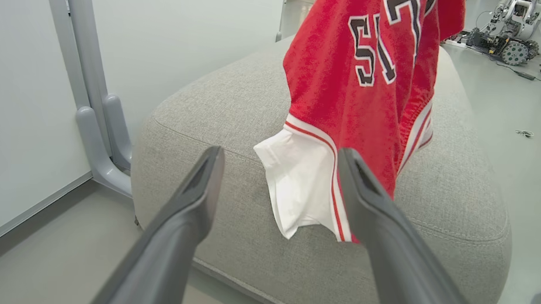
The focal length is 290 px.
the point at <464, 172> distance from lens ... 14.7 inches
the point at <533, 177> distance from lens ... 41.9 inches
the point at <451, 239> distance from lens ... 12.4 inches
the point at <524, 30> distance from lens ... 106.6 inches
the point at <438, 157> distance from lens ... 15.2 inches
